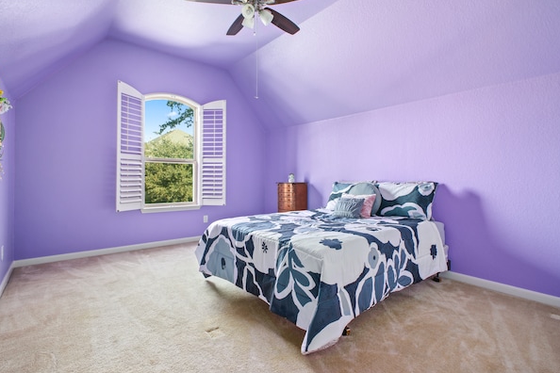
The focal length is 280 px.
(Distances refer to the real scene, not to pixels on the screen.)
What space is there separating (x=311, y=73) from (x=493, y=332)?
11.5 feet

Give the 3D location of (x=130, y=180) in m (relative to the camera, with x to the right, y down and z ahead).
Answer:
(-2.17, -0.09, 4.09)

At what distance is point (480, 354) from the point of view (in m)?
1.79

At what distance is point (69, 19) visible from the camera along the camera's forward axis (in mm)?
2486

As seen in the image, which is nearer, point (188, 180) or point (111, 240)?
point (111, 240)

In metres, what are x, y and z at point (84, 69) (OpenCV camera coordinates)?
(-2.63, -1.58, 3.78)

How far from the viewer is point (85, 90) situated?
3.80 m

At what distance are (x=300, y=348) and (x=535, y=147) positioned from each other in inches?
111

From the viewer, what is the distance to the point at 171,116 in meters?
4.74

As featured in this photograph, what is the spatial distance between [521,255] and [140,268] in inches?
160

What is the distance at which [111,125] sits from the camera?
402 centimetres

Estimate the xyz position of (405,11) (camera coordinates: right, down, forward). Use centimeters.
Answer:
(123, -171, 275)

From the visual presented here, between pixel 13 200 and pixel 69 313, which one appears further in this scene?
pixel 13 200

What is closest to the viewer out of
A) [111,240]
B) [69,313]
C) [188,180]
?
[69,313]

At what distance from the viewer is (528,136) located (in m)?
2.71

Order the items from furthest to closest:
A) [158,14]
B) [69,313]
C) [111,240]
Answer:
[111,240] → [158,14] → [69,313]

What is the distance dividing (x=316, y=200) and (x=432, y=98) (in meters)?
2.31

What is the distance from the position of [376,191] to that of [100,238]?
3774 mm

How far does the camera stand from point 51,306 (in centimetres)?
239

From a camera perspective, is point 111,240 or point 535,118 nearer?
point 535,118

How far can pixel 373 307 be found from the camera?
2.43 m

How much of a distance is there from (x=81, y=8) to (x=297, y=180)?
147 inches

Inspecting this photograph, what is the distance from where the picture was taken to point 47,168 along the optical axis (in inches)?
140
